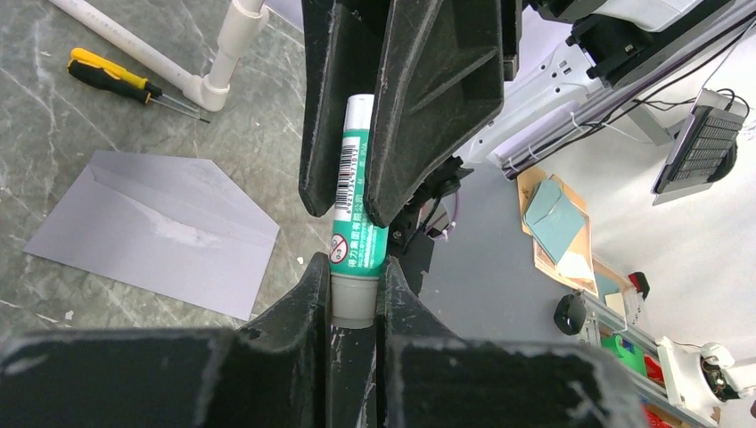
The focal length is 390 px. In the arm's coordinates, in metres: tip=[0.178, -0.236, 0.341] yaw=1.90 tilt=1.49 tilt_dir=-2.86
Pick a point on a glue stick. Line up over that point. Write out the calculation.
Glue stick: at (360, 238)
Spot straight below the gripper: (202, 386)
Error right in the image: about -0.014 m, after correcting for the viewing angle (in raw pixels, the point is right of the landing spot)
Error up in the image: about -0.006 m, after correcting for the viewing angle (in raw pixels, the point is above the landing spot)
Image right, in the arm's axes = (cos(yaw), sin(yaw)) = (cos(1.90), sin(1.90)) = (-0.323, 0.946)
Image up, in the arm's axes = (-sin(yaw), cos(yaw)) = (-0.946, -0.323)
Move = error right * image right + error up * image up = -0.014 * (-0.323, 0.946) + (-0.006) * (-0.946, -0.323) = (0.010, -0.011) m
Target = tip + move = (0.178, -0.236) + (0.010, -0.011) = (0.188, -0.247) m
Length of the move = sqrt(0.010^2 + (-0.011)^2) = 0.015 m
Lined up before moving (within 0.02 m)? 0.015 < 0.02, so yes
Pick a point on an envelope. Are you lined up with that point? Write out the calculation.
Envelope: at (153, 223)
Spot straight below the gripper: (202, 386)
Error right in the image: about -0.093 m
Error up in the image: about 0.160 m
Image right, in the arm's axes = (cos(yaw), sin(yaw)) = (cos(1.90), sin(1.90)) = (-0.323, 0.946)
Image up, in the arm's axes = (-sin(yaw), cos(yaw)) = (-0.946, -0.323)
Move = error right * image right + error up * image up = -0.093 * (-0.323, 0.946) + 0.160 * (-0.946, -0.323) = (-0.121, -0.140) m
Target = tip + move = (0.178, -0.236) + (-0.121, -0.140) = (0.057, -0.376) m
Length of the move = sqrt((-0.121)^2 + (-0.140)^2) = 0.185 m
Lined up (within 0.02 m)? 0.185 >= 0.02, so no
